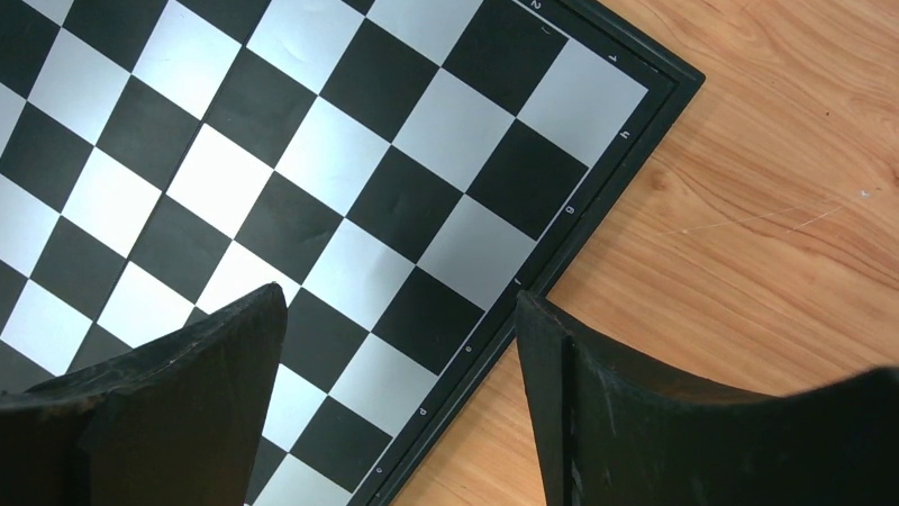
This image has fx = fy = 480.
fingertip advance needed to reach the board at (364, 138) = 74 mm
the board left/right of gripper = Left
